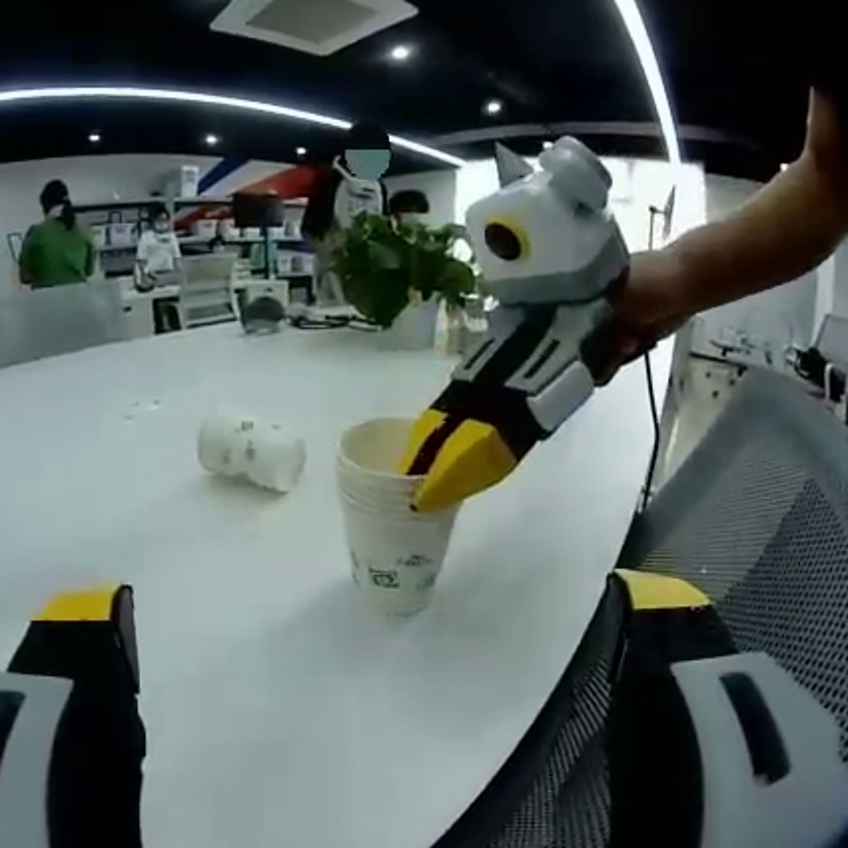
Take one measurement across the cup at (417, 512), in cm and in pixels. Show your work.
Real size ≈ 6.2 cm
Edge pixels: (343, 523), (458, 507)
Size in the image = √((458 - 343)² + (523 - 507)²) = 116 px
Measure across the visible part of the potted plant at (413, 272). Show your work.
Real size ≈ 29.4 cm
Edge pixels: (351, 228), (459, 305)
Size in the image = √((459 - 351)² + (305 - 228)²) = 133 px
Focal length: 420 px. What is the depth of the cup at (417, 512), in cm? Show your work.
Distance from the camera = focal length · real size / size in the image = 420 · 6.2 / 116 = 22.4 cm
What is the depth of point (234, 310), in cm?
317.7
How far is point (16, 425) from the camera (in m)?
0.48
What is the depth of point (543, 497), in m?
0.36
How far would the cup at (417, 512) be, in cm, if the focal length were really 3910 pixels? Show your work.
Distance from the camera = focal length · real size / size in the image = 3910 · 6.2 / 116 = 209.0 cm
